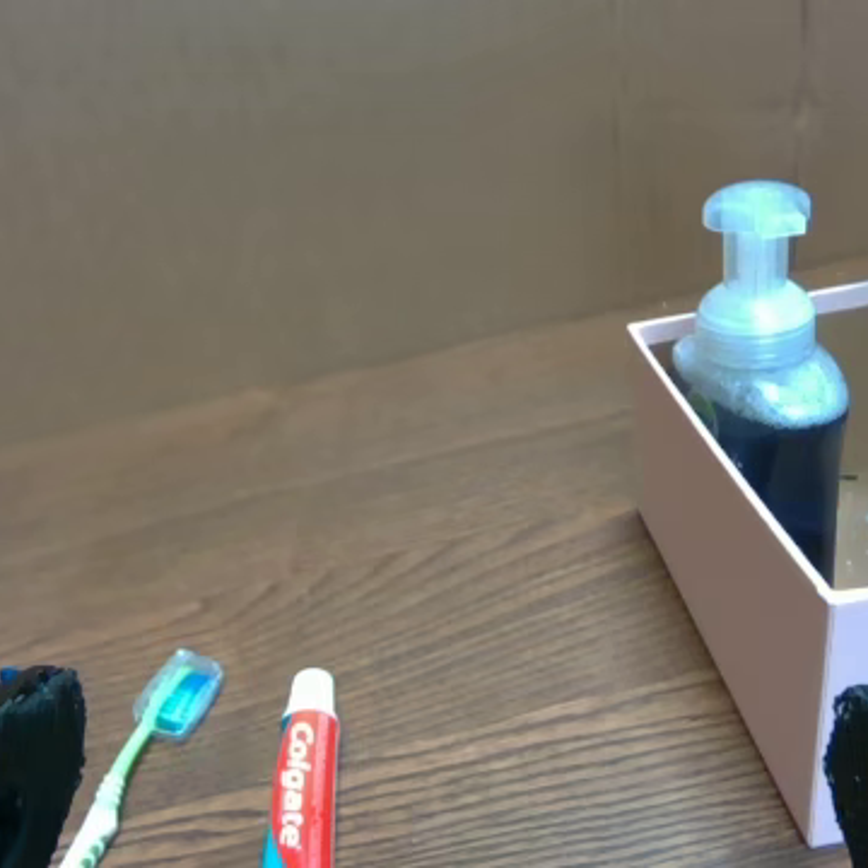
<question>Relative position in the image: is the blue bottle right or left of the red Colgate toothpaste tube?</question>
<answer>right</answer>
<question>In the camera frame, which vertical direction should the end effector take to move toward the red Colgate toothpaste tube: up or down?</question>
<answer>down</answer>
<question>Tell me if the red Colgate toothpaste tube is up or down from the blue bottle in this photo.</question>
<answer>down</answer>
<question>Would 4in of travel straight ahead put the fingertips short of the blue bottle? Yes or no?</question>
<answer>yes</answer>
